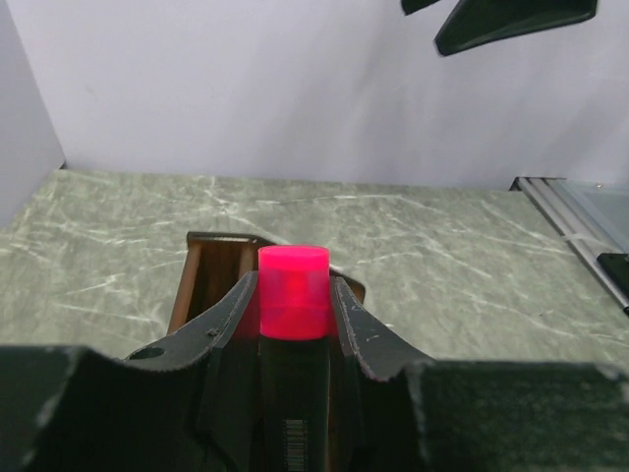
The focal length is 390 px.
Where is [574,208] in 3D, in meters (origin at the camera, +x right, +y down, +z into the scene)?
(0.400, -0.045, 0.583)

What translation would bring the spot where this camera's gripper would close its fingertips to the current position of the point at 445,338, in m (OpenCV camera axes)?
(0.137, 0.081, 0.229)

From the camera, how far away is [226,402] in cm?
7.6

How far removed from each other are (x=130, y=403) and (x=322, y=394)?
10.5cm

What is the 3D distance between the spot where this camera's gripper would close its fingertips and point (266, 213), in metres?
0.360

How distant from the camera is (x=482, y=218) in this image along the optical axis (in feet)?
1.777

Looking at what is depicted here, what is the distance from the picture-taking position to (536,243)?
0.510m

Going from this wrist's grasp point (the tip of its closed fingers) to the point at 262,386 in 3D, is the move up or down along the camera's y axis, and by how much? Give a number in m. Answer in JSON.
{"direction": "down", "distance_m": 0.035}

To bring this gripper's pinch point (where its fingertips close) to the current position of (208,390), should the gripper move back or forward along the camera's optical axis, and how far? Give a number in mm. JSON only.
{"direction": "back", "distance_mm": 85}

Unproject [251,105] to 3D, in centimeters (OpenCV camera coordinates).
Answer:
(-8.6, -18.3, 53.0)

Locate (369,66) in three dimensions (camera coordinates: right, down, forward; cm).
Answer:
(7.4, -22.7, 50.4)

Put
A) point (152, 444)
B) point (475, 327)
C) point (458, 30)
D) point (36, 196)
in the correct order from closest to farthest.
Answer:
point (152, 444) < point (458, 30) < point (475, 327) < point (36, 196)

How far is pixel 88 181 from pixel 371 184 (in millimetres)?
399

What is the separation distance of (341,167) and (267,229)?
18.8cm

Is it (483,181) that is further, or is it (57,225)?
(483,181)

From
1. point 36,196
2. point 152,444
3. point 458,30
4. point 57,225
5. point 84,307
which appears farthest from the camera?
point 36,196

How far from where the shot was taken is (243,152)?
22.60 inches

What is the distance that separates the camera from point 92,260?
411 millimetres

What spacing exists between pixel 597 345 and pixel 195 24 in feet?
1.880

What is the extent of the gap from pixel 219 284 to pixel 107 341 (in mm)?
151

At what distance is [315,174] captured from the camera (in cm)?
60.6

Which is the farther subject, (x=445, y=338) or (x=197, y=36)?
(x=197, y=36)

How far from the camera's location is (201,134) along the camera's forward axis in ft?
1.810

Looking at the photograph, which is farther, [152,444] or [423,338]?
[423,338]

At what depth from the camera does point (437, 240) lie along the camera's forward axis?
0.495m

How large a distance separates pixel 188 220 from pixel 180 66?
0.200 metres

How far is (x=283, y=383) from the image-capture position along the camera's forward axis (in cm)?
13.6
